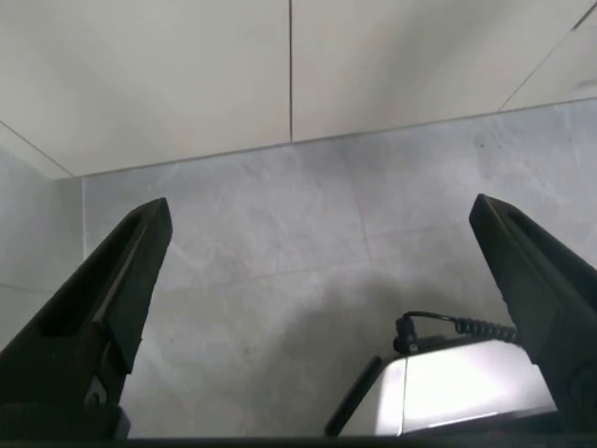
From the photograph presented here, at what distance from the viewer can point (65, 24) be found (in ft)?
1.406

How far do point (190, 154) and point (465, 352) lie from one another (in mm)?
565

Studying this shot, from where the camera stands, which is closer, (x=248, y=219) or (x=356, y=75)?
(x=356, y=75)

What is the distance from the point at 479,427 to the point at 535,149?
2.203ft

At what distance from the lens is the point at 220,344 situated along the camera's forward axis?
2.588 feet

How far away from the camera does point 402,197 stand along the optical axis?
87.1 centimetres

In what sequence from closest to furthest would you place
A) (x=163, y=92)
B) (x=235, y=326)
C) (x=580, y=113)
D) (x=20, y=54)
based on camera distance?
(x=20, y=54) < (x=163, y=92) < (x=235, y=326) < (x=580, y=113)

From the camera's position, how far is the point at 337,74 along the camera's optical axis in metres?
0.596

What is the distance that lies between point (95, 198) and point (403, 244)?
0.658 m

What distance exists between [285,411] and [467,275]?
45.1 centimetres

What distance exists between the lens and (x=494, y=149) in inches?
35.87

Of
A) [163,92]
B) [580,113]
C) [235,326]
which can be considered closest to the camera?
[163,92]

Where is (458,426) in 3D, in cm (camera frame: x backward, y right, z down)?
(-51.9, 20.7, 26.2)

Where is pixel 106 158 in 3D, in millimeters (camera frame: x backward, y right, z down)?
(-718, -346, -118)

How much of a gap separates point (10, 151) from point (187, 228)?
335mm

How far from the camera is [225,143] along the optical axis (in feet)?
2.425

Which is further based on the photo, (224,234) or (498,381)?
(224,234)

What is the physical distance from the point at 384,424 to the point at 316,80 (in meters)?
0.488

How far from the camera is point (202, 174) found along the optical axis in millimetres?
877

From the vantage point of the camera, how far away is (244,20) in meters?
0.467

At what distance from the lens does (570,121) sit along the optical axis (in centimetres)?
95.8

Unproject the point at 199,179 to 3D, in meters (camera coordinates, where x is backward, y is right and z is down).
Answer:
(-0.874, -0.215, -0.097)

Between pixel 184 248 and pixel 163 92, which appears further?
pixel 184 248
